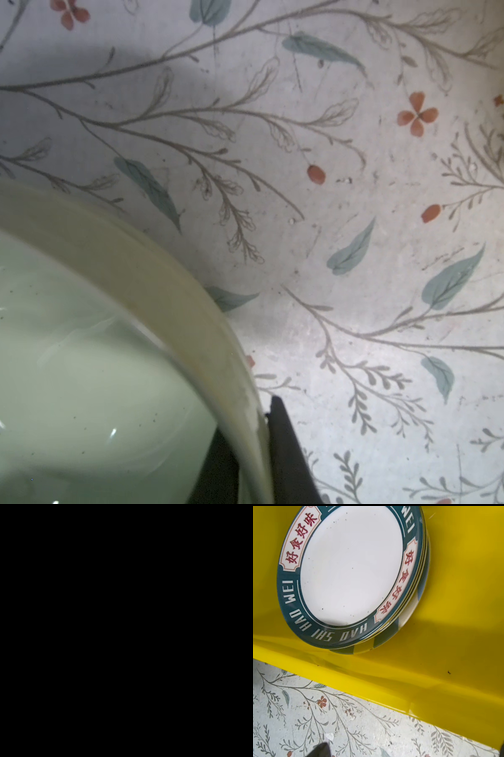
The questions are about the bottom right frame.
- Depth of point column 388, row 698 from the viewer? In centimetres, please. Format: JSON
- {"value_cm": 13.6}
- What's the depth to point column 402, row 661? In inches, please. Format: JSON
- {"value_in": 9.2}
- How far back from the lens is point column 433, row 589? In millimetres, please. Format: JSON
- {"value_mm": 225}
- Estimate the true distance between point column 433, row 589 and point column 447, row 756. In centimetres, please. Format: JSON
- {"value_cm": 17.0}
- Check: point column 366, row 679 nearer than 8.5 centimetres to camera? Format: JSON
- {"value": false}
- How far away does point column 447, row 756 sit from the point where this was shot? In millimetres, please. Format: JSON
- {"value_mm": 197}
